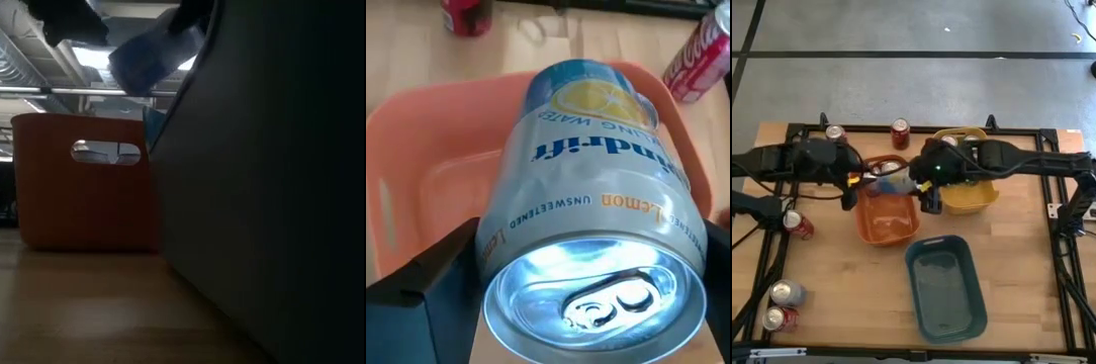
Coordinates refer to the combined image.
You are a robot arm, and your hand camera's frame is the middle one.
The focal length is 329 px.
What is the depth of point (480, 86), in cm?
29.4
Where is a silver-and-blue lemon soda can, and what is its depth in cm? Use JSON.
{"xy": [591, 243], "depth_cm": 7.0}
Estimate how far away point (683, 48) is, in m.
0.42
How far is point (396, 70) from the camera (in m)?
0.41
